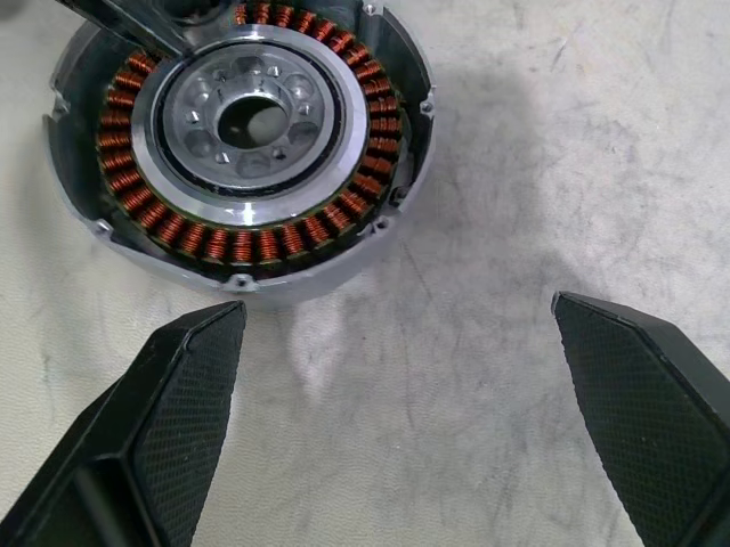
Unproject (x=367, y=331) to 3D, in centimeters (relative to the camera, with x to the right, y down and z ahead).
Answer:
(0.3, 1.6, 12.8)

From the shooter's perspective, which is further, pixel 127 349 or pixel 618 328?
pixel 127 349

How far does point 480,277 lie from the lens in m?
0.133

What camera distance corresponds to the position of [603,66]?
15.6 cm

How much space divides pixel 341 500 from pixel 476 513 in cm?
3.6

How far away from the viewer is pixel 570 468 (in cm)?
12.1

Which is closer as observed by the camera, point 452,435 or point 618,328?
point 618,328

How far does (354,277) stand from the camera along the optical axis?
131 millimetres

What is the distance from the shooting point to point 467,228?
0.137 metres

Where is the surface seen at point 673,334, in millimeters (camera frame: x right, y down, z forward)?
(51, 10, 72)

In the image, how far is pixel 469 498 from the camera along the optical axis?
11.8cm

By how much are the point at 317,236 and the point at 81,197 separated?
0.064m

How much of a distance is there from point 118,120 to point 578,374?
0.414 ft

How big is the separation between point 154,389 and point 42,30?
0.146 metres

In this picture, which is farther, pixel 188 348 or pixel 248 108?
pixel 248 108

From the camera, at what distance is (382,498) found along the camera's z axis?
0.118 metres

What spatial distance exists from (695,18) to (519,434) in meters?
0.166

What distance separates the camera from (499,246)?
0.136 meters

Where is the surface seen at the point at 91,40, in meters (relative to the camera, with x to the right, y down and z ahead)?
(-0.072, -0.063, 0.119)

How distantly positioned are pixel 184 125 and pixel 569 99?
0.407 ft

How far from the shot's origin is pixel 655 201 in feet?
0.469
